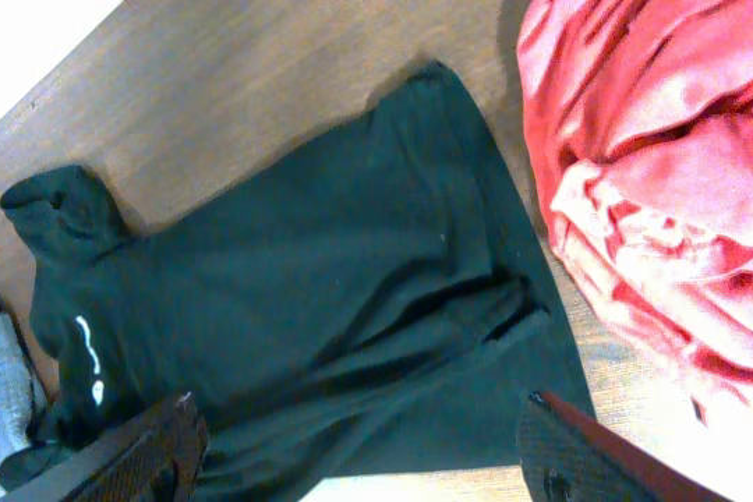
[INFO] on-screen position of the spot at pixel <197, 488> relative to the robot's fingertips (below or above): Below.
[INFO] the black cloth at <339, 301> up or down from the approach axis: Down.
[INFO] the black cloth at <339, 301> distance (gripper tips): 0.255 metres.
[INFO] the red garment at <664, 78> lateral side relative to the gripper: Right.
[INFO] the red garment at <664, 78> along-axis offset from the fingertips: 0.133 metres.
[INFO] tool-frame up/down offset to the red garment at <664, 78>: 0.058 metres up.
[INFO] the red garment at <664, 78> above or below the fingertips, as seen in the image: Above.
